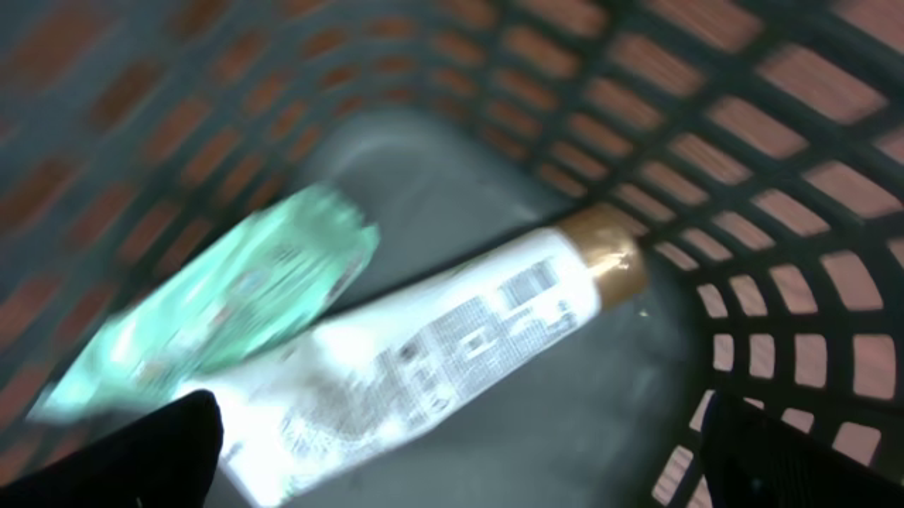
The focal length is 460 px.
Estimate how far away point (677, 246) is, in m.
0.212
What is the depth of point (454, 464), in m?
0.233
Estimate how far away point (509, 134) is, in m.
0.224
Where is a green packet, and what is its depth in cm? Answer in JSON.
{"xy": [249, 294], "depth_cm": 20.2}
